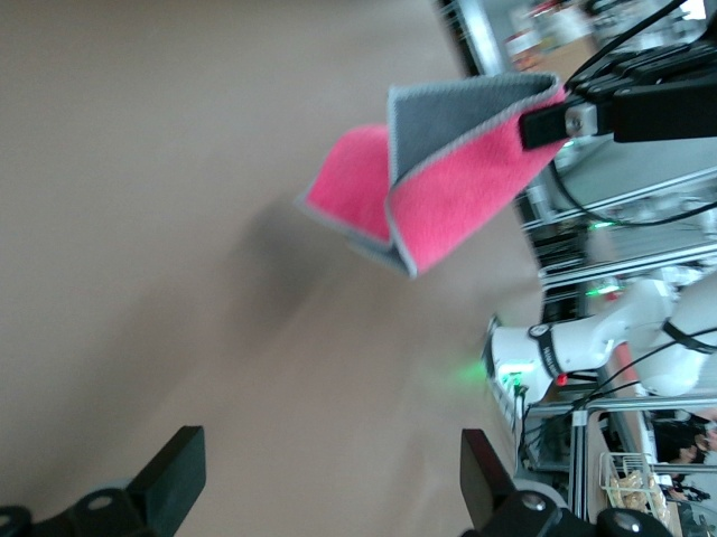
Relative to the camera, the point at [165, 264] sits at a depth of 16.8 in.
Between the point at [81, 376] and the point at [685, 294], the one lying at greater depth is the point at [685, 294].
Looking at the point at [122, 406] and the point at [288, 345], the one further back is the point at [288, 345].
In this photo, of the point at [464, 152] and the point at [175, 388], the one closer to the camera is the point at [464, 152].
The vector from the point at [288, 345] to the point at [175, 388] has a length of 6.1 in.
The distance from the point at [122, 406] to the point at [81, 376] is 1.7 in.
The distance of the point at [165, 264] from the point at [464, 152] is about 12.1 in.
